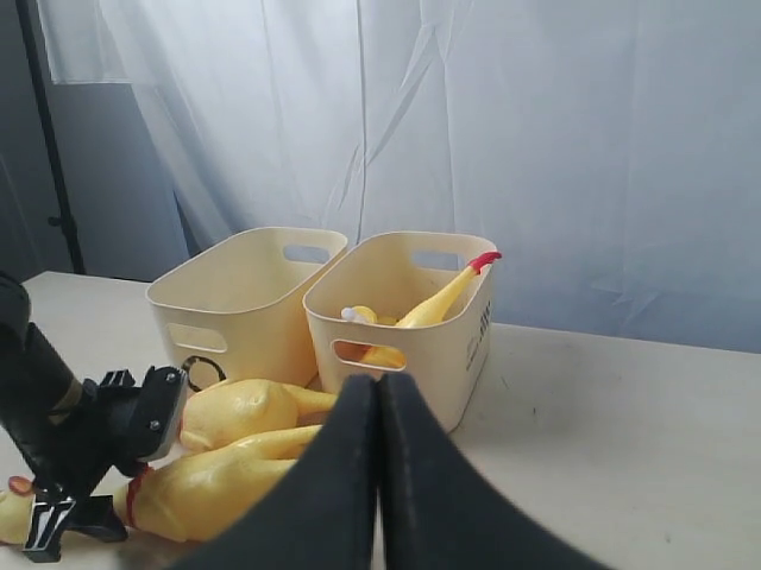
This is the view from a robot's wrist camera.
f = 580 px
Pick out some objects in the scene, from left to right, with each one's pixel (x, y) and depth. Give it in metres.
1. beige plastic bin: [236, 305]; 0.813 m
2. beige plastic bin: [382, 273]; 0.790 m

